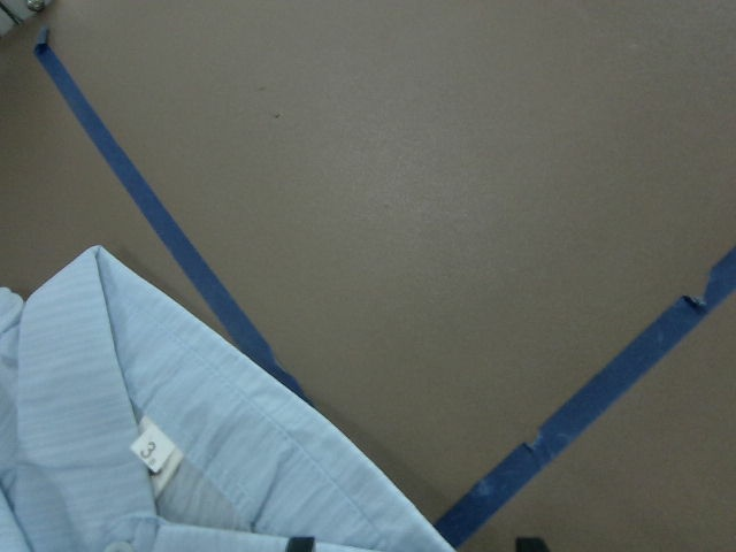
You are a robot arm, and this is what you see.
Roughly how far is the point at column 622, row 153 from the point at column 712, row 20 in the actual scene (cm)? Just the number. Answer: 7.7
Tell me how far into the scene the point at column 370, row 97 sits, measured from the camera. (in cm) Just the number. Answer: 25.1
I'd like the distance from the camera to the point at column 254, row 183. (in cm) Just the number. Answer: 24.6
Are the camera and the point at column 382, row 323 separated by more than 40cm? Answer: no
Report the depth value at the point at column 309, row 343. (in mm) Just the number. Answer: 209
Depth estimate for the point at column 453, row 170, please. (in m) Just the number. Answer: 0.225
